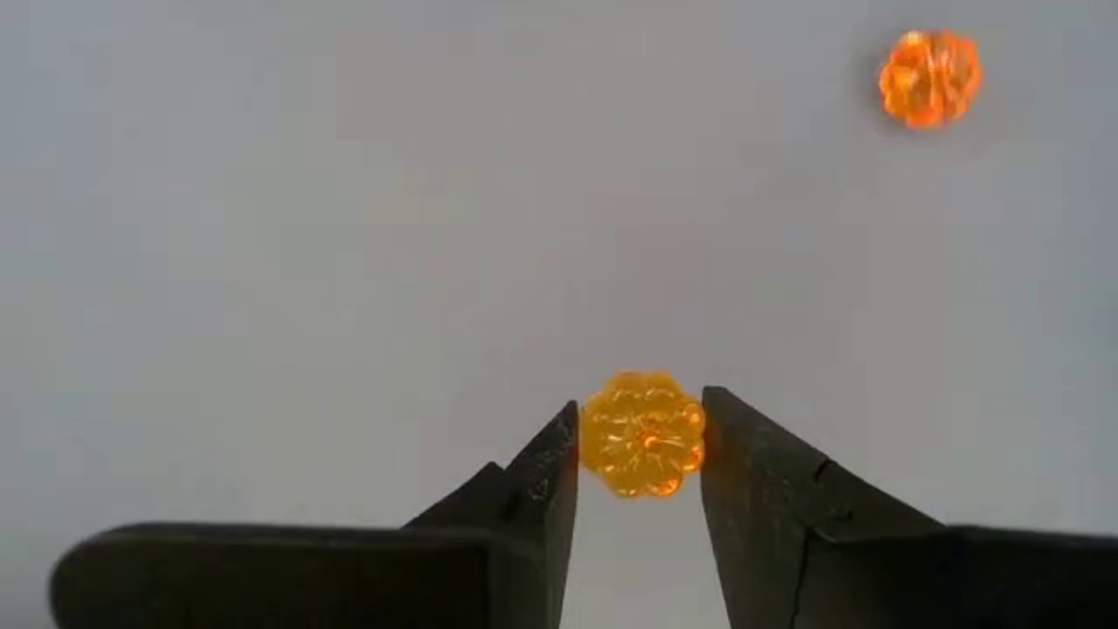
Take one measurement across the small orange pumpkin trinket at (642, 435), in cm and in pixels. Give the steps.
Physical span ≈ 2.2 cm
Edge pixels: (642, 371), (642, 495)
Apparent span = 495 − 371 = 124 px
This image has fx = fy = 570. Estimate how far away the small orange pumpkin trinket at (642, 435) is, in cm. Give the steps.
Depth = focal length × physical span ÷ apparent span = 570 × 2.2 ÷ 124 = 10.1 cm
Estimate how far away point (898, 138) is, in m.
0.157
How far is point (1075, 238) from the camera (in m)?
0.159
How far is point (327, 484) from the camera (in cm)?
17.7
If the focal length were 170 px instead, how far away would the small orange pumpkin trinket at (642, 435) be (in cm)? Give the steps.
Depth = focal length × physical span ÷ apparent span = 170 × 2.2 ÷ 124 = 3.0 cm
